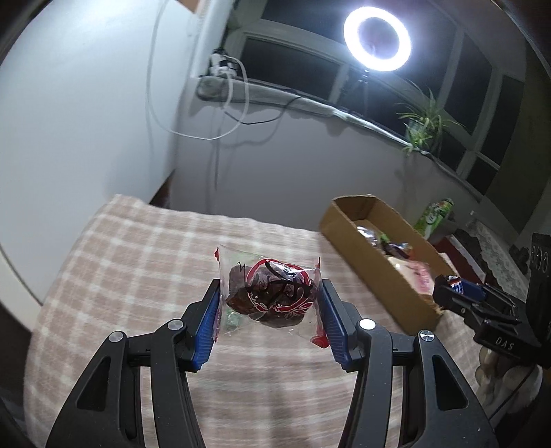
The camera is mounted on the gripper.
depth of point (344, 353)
6.7 cm

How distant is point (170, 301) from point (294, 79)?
140.2 cm

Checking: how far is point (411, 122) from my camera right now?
64.6 cm

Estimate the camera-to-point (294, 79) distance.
110.8 cm

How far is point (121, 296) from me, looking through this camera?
17.8 cm

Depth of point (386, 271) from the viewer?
25.4 cm

